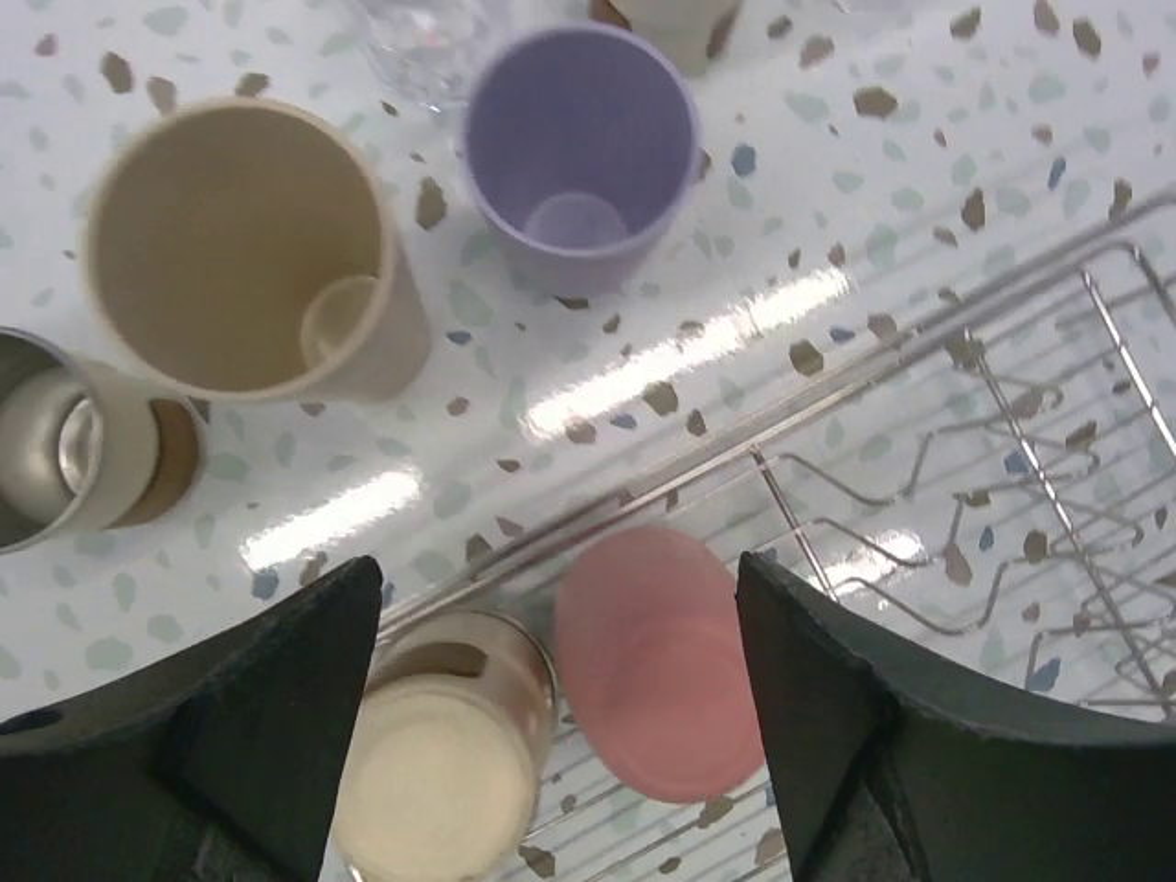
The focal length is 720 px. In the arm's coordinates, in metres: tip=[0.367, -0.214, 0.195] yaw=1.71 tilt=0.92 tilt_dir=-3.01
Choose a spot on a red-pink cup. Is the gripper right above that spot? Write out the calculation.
Red-pink cup: pixel (651, 669)
Where the gripper would land: (572, 530)
Gap right in the picture ≈ 0.023 m
Gap up in the picture ≈ -0.031 m
Picture right, in the arm's axes = (cos(yaw), sin(yaw)) = (cos(1.71), sin(1.71)) = (-0.139, 0.990)
Picture up, in the arm's axes = (-sin(yaw), cos(yaw)) = (-0.990, -0.139)
Move = gap right × picture right + gap up × picture up = 0.023 × (-0.139, 0.990) + (-0.031) × (-0.990, -0.139) = (0.027, 0.027) m
Goal = tip + move = (0.367, -0.214) + (0.027, 0.027) = (0.394, -0.187) m
Distance to move = √(0.027² + 0.027²) = 0.038 m
Lined up (within 0.02 m)? 0.038 ≥ 0.02, so no
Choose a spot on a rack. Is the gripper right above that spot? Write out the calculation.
Rack: pixel (969, 482)
Where the gripper would land: (572, 530)
Gap right in the picture ≈ 0.186 m
Gap up in the picture ≈ 0.022 m
Picture right, in the arm's axes = (cos(yaw), sin(yaw)) = (cos(1.71), sin(1.71)) = (-0.139, 0.990)
Picture up, in the arm's axes = (-sin(yaw), cos(yaw)) = (-0.990, -0.139)
Move = gap right × picture right + gap up × picture up = 0.186 × (-0.139, 0.990) + 0.022 × (-0.990, -0.139) = (-0.048, 0.181) m
Goal = tip + move = (0.367, -0.214) + (-0.048, 0.181) = (0.319, -0.033) m
Distance to move = √((-0.048)² + 0.181²) = 0.187 m
Lined up (within 0.02 m)? 0.187 ≥ 0.02, so no
